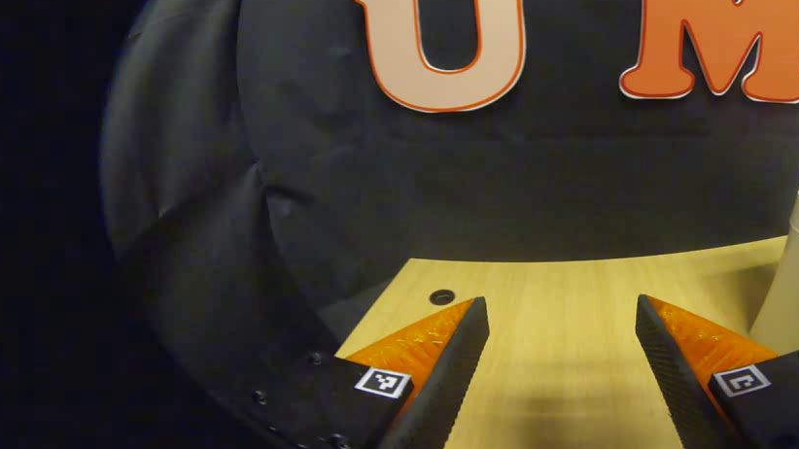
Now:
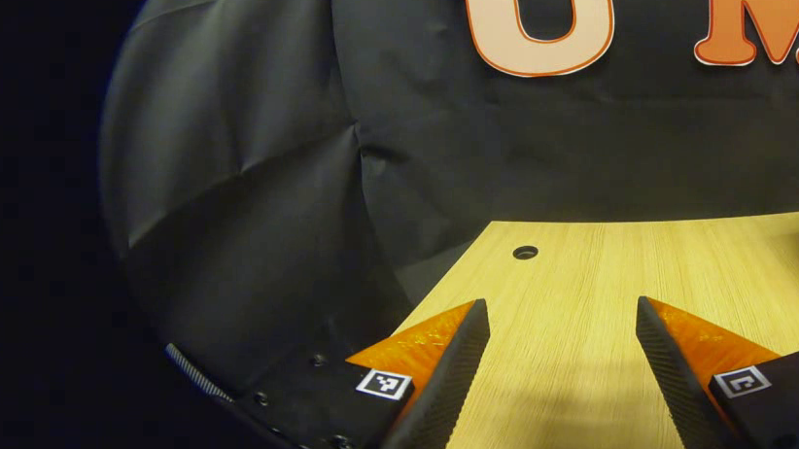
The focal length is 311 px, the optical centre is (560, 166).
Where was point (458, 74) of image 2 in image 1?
[362, 105]
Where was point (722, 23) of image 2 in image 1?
[656, 48]
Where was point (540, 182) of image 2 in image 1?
[451, 223]
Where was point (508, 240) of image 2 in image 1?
[425, 282]
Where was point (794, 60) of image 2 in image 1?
[739, 90]
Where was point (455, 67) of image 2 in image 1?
[359, 97]
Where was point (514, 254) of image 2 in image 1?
[431, 298]
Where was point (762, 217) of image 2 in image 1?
[698, 252]
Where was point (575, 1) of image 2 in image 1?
[482, 23]
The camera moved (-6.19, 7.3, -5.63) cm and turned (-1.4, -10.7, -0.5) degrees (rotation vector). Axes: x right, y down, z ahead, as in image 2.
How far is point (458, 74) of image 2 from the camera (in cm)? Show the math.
In image 1: (362, 105)
Lens distortion: too large to triangulate
Depth ≈ 58.2 cm
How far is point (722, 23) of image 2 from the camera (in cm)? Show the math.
In image 1: (656, 48)
Lens distortion: too large to triangulate
Depth ≈ 44.2 cm
